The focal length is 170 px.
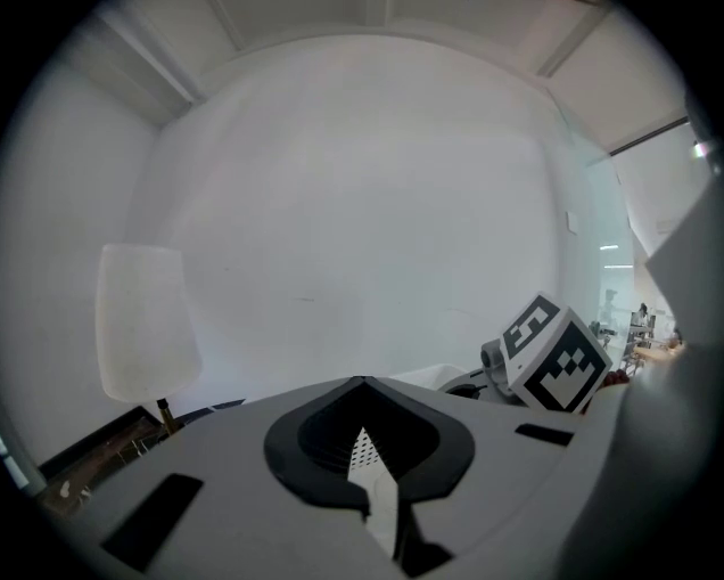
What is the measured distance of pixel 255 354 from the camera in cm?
47.9

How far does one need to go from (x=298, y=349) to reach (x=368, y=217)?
0.429 meters

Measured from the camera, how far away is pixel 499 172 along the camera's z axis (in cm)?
44.0

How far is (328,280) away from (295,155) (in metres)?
0.425

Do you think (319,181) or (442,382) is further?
(319,181)

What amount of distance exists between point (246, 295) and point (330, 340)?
0.295 m

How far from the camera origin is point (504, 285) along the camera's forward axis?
0.458 metres

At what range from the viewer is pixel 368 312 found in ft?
1.531

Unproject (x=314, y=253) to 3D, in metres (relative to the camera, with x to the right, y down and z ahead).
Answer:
(-0.131, -0.101, 0.462)

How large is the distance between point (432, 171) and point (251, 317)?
0.714 metres

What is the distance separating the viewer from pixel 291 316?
47.1cm

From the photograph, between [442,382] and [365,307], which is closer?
[442,382]

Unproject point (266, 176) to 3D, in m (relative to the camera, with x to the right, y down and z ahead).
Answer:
(-0.305, -0.369, 0.455)

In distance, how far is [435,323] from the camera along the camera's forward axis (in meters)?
0.466

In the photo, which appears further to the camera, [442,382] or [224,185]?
[224,185]

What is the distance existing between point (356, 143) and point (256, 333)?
0.673 meters

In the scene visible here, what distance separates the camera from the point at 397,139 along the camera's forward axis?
0.443 m

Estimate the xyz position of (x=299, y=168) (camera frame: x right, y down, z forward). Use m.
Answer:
(-0.191, -0.379, 0.452)

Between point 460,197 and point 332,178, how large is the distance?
388mm

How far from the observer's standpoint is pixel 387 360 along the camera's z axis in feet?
1.548

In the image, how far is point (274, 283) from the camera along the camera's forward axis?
46.8 centimetres
